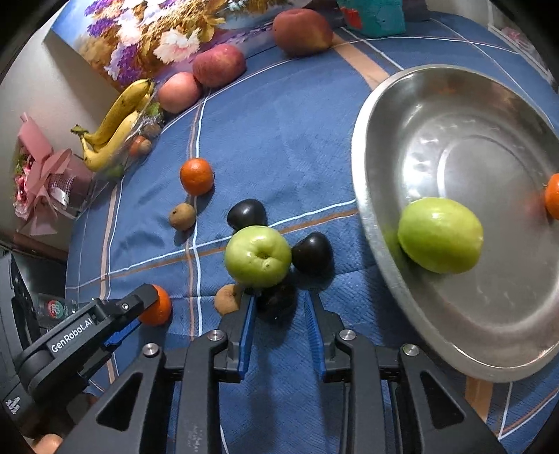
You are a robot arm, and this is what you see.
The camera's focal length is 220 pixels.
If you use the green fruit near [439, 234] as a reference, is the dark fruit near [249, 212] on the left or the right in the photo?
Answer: Left
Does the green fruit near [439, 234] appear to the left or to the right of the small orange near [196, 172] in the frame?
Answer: Right
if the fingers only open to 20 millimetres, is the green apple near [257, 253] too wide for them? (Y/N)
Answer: Y
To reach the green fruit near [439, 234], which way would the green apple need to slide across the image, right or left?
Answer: Right
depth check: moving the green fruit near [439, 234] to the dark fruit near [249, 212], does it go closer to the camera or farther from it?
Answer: Farther
